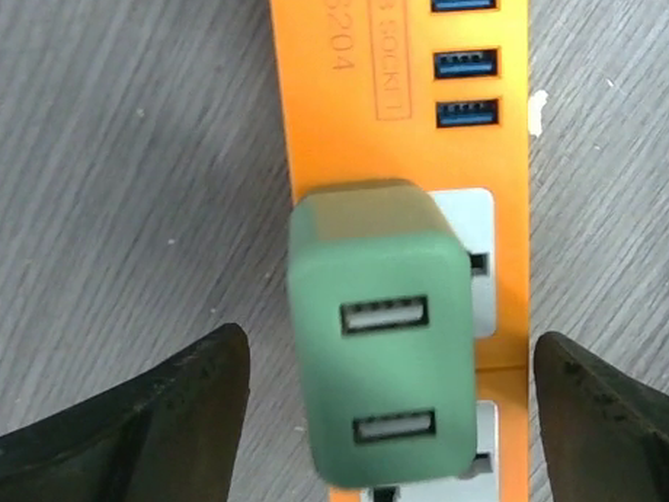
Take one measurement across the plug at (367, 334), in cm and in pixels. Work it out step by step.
Physical size ≈ 2.5 cm
Opposite edges: (297, 342), (474, 324)
Apparent size = √((474 − 297)² + (342 − 324)²) = 178 px
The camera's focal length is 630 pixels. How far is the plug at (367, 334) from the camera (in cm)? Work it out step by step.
Distance = focal length × physical size ÷ apparent size = 630 × 2.5 ÷ 178 = 8.8 cm
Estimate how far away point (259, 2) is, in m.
0.14
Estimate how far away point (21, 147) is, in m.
0.15
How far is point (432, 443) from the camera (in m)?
0.09
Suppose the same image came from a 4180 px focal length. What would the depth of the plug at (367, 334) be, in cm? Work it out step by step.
Distance = focal length × physical size ÷ apparent size = 4180 × 2.5 ÷ 178 = 58.7 cm
